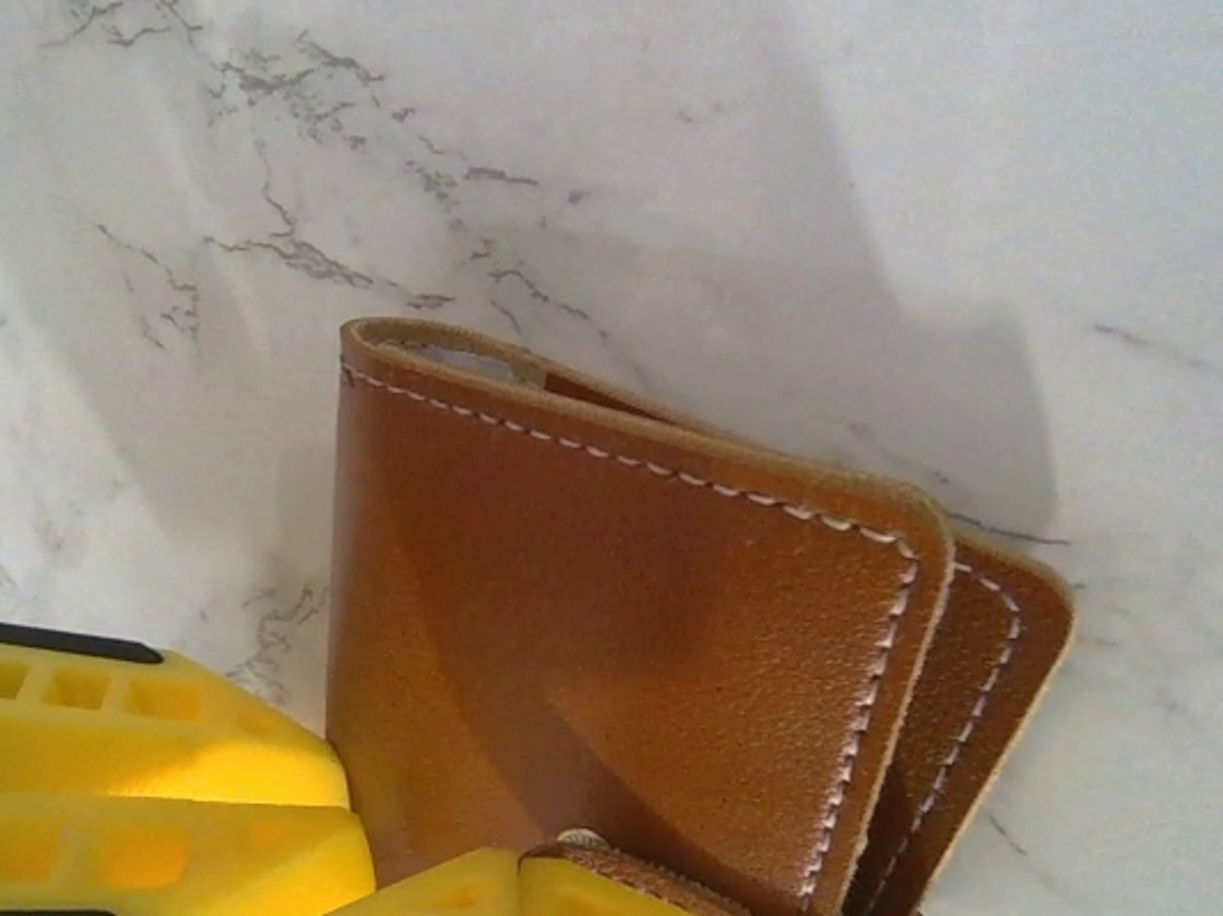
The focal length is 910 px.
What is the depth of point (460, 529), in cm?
9.5
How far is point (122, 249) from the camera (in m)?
0.146
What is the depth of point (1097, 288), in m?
0.073
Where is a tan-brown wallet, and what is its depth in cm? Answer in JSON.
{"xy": [632, 625], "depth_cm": 8.6}
